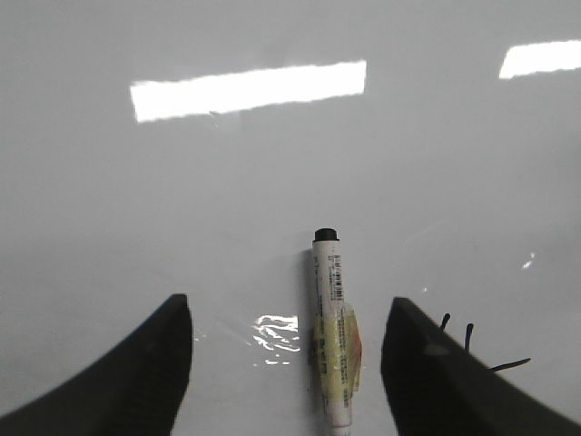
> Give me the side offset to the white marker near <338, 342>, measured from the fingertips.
1.1 in to the right
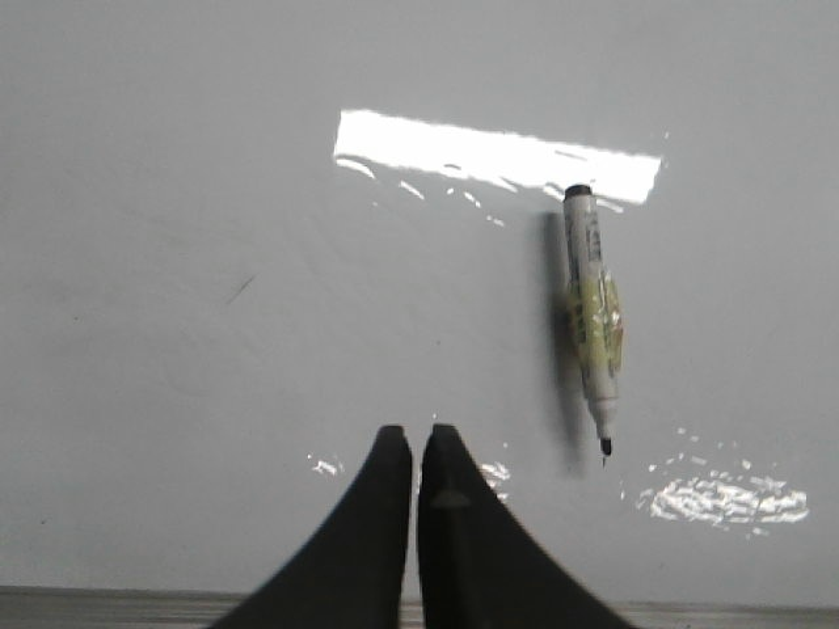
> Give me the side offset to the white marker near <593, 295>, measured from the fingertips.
3.3 in to the right
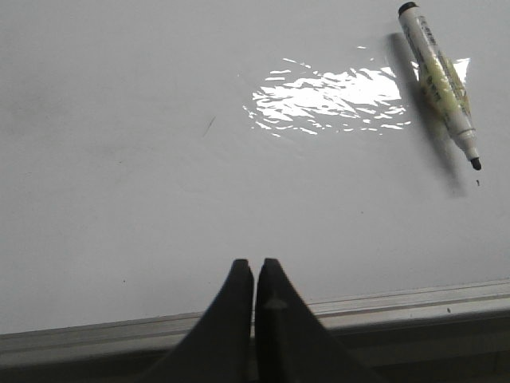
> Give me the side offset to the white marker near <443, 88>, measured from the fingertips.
5.0 in to the right
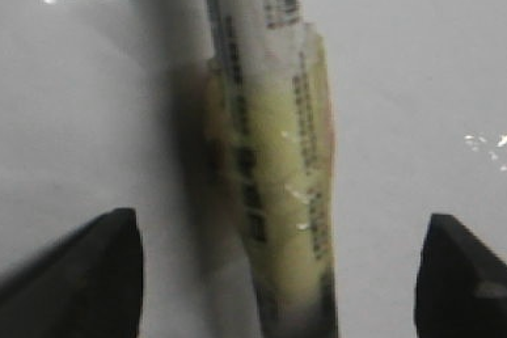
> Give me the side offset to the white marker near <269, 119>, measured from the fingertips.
0.1 in to the left
